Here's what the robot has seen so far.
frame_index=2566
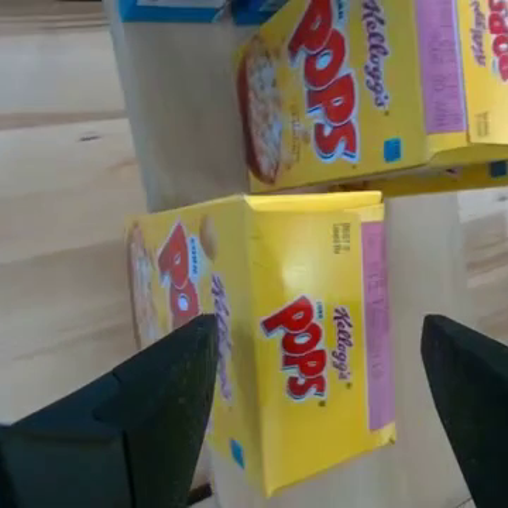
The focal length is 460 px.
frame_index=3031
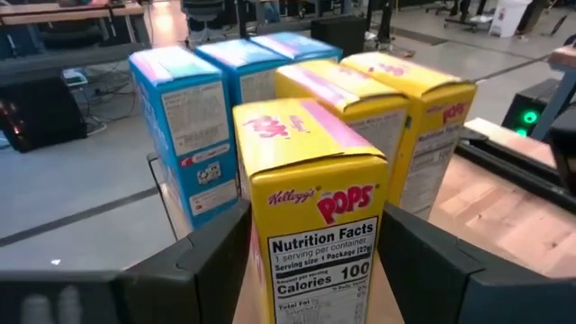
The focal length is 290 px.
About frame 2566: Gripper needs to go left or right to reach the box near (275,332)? left
